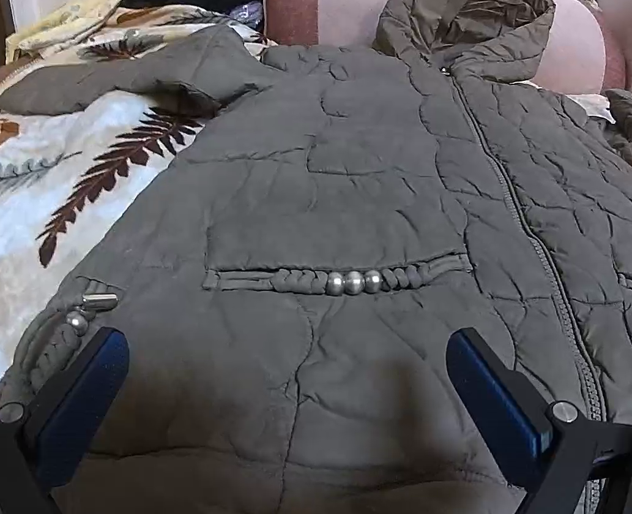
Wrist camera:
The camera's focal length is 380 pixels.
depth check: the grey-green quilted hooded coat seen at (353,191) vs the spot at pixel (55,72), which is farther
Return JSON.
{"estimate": "spot at pixel (55,72)"}

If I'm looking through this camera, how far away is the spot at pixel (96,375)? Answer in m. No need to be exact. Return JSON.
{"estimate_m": 0.09}

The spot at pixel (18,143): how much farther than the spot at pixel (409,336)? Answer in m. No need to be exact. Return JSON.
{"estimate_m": 0.14}

